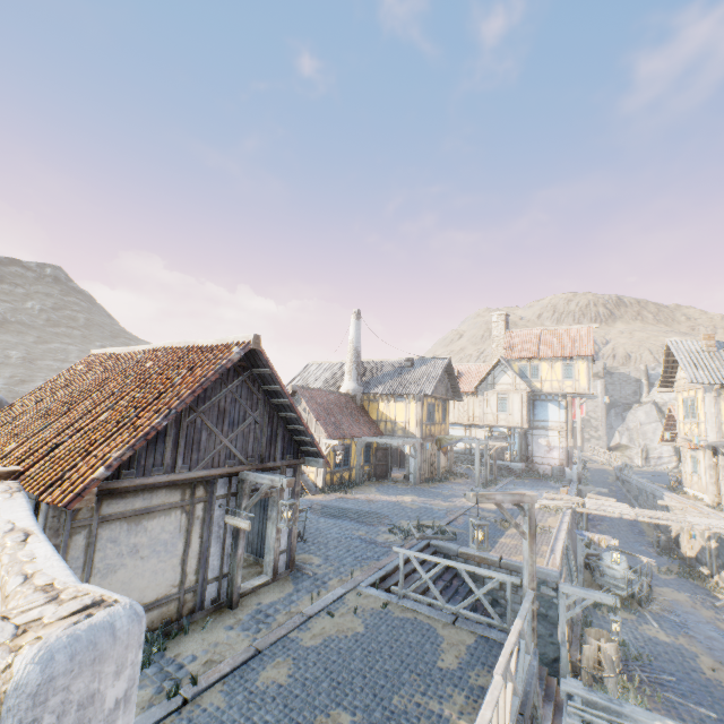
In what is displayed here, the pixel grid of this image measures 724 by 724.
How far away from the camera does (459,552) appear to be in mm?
12523

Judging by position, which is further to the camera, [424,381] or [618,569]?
[424,381]

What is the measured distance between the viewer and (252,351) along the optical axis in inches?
324

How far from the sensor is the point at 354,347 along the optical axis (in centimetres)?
2684

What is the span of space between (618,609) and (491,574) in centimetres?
1277

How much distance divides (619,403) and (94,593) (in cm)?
7278

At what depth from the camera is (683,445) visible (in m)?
26.1

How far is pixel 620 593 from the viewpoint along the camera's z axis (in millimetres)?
15805

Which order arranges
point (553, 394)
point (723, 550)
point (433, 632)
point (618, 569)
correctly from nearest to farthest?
point (433, 632), point (618, 569), point (723, 550), point (553, 394)

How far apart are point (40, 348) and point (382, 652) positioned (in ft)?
283

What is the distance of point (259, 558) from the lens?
10.5 meters

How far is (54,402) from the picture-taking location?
906cm

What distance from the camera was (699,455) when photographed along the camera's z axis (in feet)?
80.1

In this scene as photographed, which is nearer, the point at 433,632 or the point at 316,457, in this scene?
the point at 433,632

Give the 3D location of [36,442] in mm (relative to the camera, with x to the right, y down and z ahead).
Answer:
(-6507, 1618, 7242)

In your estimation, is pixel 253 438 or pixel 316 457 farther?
pixel 316 457

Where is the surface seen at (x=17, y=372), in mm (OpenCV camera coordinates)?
(-51355, 1602, 53969)

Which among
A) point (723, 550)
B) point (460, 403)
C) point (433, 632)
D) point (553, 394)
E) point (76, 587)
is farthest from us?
point (460, 403)

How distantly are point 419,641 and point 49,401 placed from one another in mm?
10453

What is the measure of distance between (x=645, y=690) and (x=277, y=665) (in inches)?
461

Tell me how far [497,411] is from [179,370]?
2900 centimetres

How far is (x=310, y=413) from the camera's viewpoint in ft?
69.5

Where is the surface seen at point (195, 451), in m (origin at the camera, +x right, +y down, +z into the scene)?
(-3.42, 1.84, 7.41)
